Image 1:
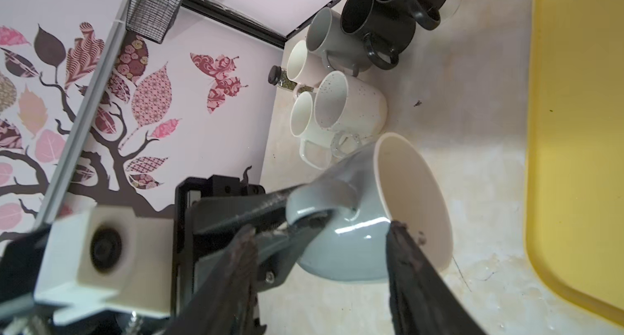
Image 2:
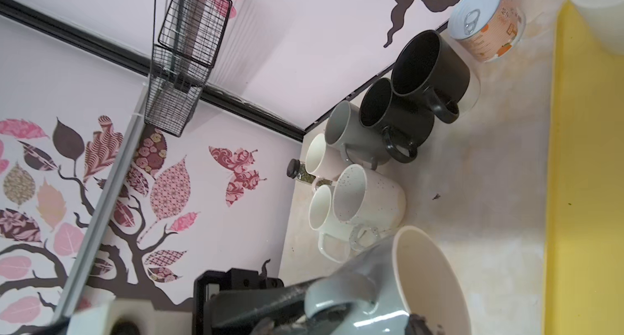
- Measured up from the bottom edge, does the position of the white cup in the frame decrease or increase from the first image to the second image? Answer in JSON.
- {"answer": "decrease"}
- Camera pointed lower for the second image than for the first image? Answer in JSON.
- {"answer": "no"}
